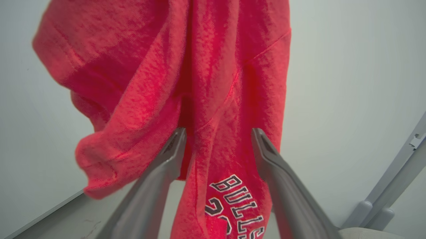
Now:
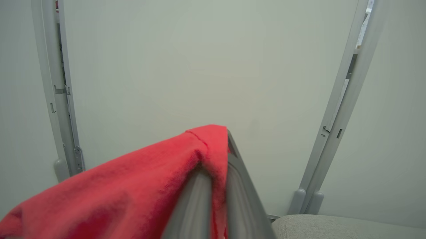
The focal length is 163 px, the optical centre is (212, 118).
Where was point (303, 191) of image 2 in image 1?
[369, 204]
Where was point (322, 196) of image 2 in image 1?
[392, 214]
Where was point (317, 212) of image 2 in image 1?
[381, 229]
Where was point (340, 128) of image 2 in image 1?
out of view
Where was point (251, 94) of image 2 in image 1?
[328, 85]
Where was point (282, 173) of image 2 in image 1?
[348, 179]
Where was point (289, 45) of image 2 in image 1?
[389, 31]
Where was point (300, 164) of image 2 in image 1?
[373, 174]
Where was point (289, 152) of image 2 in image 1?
[362, 158]
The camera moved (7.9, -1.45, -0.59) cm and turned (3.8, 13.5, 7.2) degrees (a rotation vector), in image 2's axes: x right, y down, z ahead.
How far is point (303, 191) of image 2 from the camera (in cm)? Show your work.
In image 1: (369, 204)
Lens distortion: too large to triangulate
Estimated depth: about 62.2 cm
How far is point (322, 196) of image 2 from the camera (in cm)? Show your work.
In image 1: (392, 214)
Lens distortion: too large to triangulate
Estimated depth: about 61.5 cm
